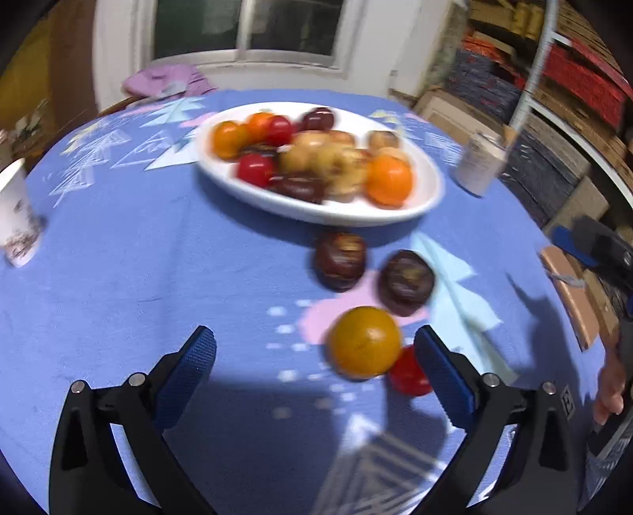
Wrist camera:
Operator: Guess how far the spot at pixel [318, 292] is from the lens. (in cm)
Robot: 15.3 cm
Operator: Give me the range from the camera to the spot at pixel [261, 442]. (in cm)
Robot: 9.2 cm
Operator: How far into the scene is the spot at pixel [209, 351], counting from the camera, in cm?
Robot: 10.2 cm
